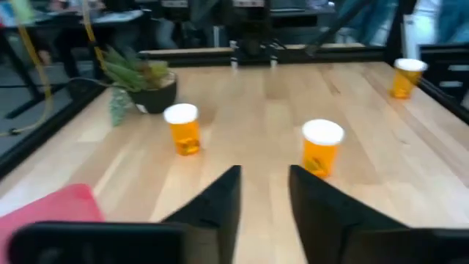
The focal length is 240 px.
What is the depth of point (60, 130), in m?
0.433
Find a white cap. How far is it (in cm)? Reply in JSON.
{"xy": [323, 132], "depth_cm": 27.7}
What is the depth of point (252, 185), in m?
0.300
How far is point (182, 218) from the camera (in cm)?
6.0
